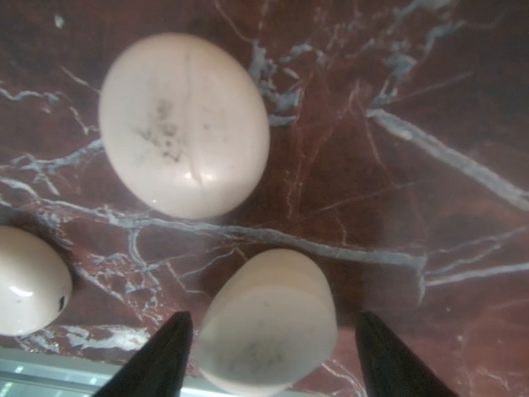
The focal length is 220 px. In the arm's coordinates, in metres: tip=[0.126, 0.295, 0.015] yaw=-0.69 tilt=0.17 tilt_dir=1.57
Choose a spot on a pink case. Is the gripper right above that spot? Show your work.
Pink case: pixel (266, 343)
Where the gripper would land: (273, 322)
Gap right in the picture ~ 0.000 m
Gap up in the picture ~ 0.010 m (as if seen from straight overhead; perspective puts the point's pixel below the landing spot)
Picture right, in the arm's axes = (cos(yaw), sin(yaw)) = (cos(-0.69), sin(-0.69)) = (0.771, -0.637)
Picture up, in the arm's axes = (-sin(yaw), cos(yaw)) = (0.637, 0.771)
Move = gap right * picture right + gap up * picture up = 0.000 * (0.771, -0.637) + 0.010 * (0.637, 0.771) = (0.006, 0.008) m
Goal = tip + move = (0.126, 0.295) + (0.006, 0.008) = (0.132, 0.303) m
Distance to move = sqrt(0.006**2 + 0.008**2) = 0.010 m
Lined up (within 0.02 m)? 0.010 < 0.02, so yes
